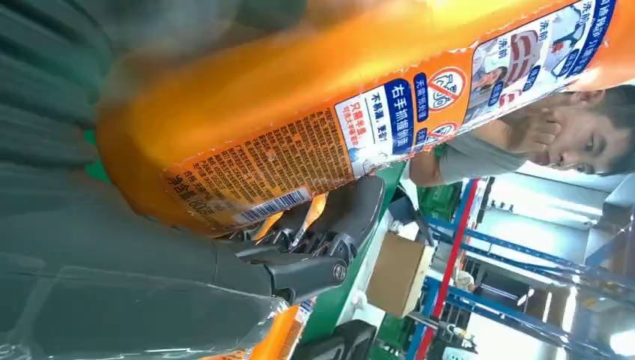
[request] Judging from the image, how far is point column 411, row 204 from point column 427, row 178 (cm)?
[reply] 12.3
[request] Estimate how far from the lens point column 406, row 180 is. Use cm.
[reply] 105.3
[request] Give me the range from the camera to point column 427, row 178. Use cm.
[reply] 105.8
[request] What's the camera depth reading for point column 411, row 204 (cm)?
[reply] 99.7
